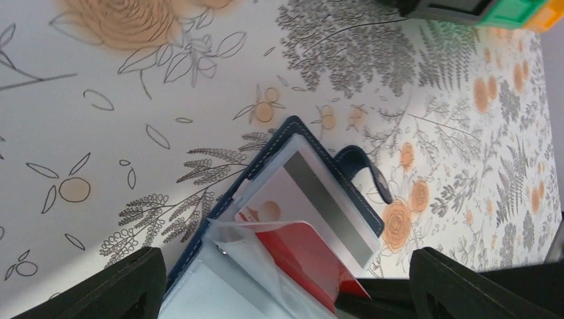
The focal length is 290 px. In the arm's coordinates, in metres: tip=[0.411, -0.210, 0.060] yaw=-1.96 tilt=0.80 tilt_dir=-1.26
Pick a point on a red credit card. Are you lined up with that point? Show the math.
Red credit card: pixel (306, 259)
Spot straight below the gripper: (246, 245)
Gap right in the picture ≈ 0.020 m
Gap up in the picture ≈ -0.006 m
Picture right, in the arm's axes = (cos(yaw), sin(yaw)) = (cos(-1.96), sin(-1.96)) = (-0.379, -0.925)
Picture up, in the arm's axes = (-sin(yaw), cos(yaw)) = (0.925, -0.379)
Move = gap right × picture right + gap up × picture up = 0.020 × (-0.379, -0.925) + (-0.006) × (0.925, -0.379) = (-0.013, -0.016) m
New position = tip + move = (0.411, -0.210) + (-0.013, -0.016) = (0.398, -0.226) m
Distance to move = √((-0.013)² + (-0.016)²) = 0.021 m
Lined up (within 0.02 m)? 0.021 ≥ 0.02, so no
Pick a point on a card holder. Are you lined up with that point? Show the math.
Card holder: pixel (351, 159)
Spot straight below the gripper: (246, 245)
Gap right in the picture ≈ 0.089 m
Gap up in the picture ≈ 0.038 m
Picture right, in the arm's axes = (cos(yaw), sin(yaw)) = (cos(-1.96), sin(-1.96)) = (-0.379, -0.925)
Picture up, in the arm's axes = (-sin(yaw), cos(yaw)) = (0.925, -0.379)
Move = gap right × picture right + gap up × picture up = 0.089 × (-0.379, -0.925) + 0.038 × (0.925, -0.379) = (0.001, -0.097) m
New position = tip + move = (0.411, -0.210) + (0.001, -0.097) = (0.412, -0.307) m
Distance to move = √(0.001² + (-0.097)²) = 0.097 m
Lined up (within 0.02 m)? 0.097 ≥ 0.02, so no
